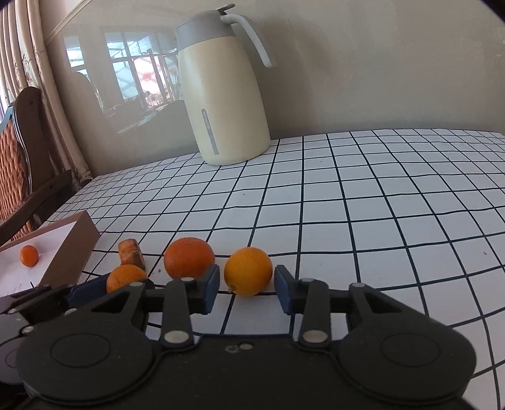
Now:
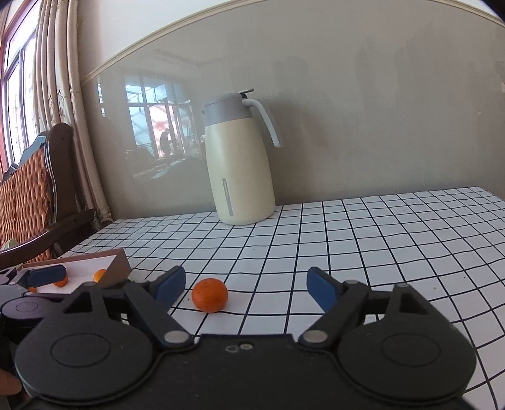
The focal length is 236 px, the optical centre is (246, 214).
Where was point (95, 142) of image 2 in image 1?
[66, 98]
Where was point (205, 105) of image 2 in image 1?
[176, 28]
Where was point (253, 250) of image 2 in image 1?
[244, 196]
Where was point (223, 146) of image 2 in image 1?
[200, 71]
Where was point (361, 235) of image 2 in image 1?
[381, 174]
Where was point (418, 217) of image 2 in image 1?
[444, 157]
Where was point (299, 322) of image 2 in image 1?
hidden
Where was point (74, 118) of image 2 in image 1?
[40, 79]
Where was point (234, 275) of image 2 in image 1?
[219, 231]
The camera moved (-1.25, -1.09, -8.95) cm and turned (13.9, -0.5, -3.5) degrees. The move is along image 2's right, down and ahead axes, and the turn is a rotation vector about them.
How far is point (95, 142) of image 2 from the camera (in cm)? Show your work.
Match in image 1: (66, 98)
Lens distortion: too large to triangulate
Estimated depth ≈ 69.4 cm
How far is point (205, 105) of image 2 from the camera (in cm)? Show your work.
Match in image 1: (176, 28)
Lens distortion: too large to triangulate
Estimated depth ≈ 44.4 cm
